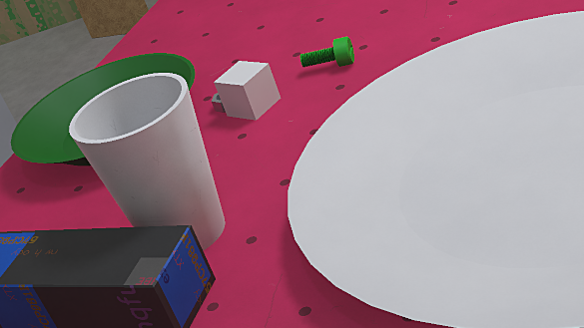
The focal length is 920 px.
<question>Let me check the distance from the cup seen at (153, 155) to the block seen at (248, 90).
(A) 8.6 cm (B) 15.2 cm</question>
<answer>B</answer>
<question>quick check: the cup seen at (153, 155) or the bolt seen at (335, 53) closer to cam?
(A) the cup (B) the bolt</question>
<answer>A</answer>
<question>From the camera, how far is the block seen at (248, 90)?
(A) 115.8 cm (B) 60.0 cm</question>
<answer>B</answer>
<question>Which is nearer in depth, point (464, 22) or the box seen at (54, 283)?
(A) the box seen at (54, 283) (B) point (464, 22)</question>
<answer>A</answer>
